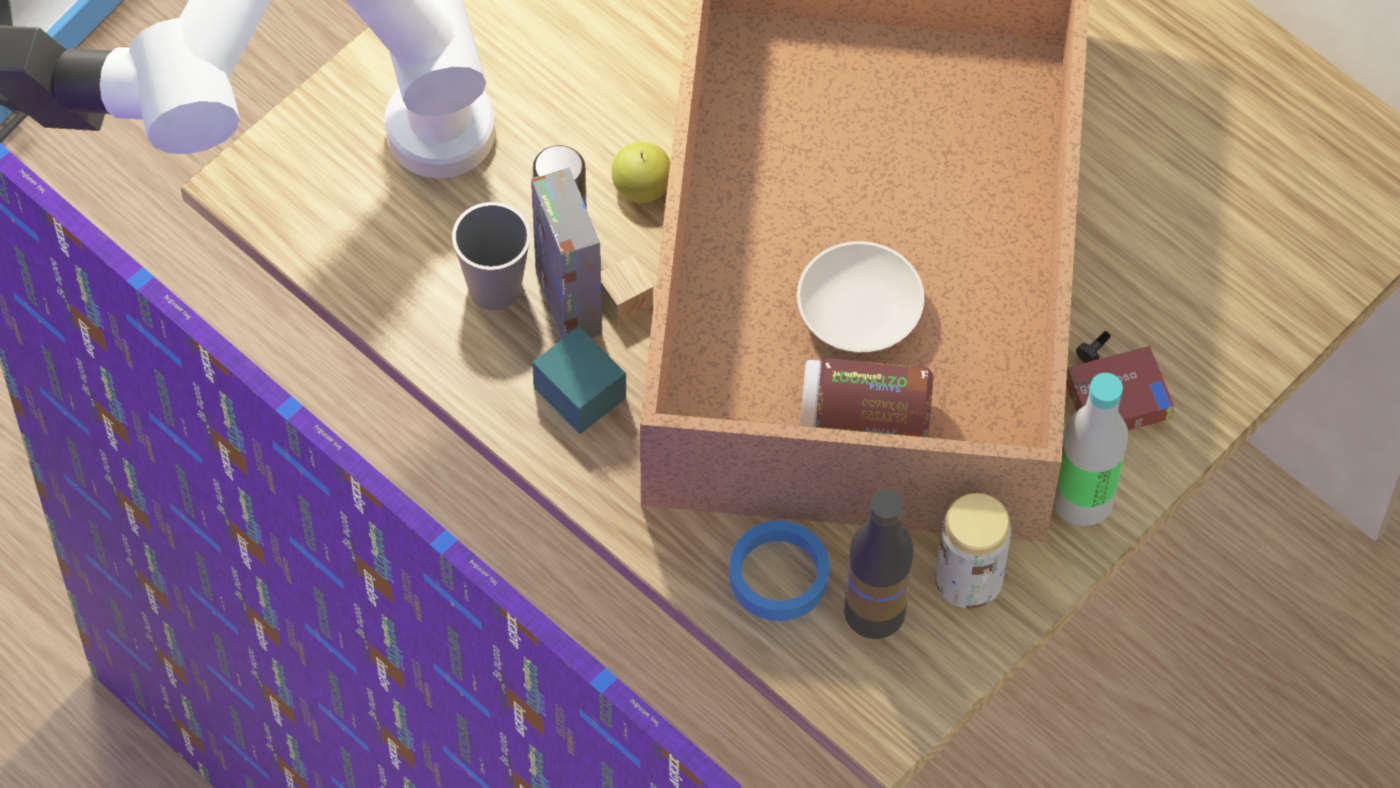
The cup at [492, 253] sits 4.11 meters from the camera.
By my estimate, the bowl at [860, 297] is 4.11 meters from the camera.
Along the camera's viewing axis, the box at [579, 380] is 4.00 meters out.
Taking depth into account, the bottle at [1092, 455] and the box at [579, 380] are 0.52 meters apart.
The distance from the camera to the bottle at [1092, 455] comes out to 3.87 meters.
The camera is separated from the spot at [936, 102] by 4.22 meters.
